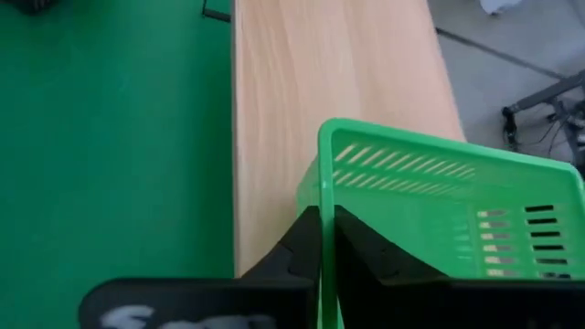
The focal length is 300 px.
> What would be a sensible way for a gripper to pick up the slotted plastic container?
Pinch its rim and lift gently.
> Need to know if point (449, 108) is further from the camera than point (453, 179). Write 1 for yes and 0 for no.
1
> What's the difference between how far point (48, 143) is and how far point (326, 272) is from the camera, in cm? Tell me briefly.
15.7 cm, approximately.
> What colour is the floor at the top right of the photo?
The floor there is grey.
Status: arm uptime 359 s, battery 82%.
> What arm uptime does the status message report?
359 s
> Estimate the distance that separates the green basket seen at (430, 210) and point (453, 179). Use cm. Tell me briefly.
Roughly 3.2 cm in a straight line.
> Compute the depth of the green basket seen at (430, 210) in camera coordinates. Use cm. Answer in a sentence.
The depth is 18.4 cm.
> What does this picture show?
A gripper's dark fingers are at the near rim of a green plastic basket on a wooden surface, with a green area to the left and a grey floor to the right.
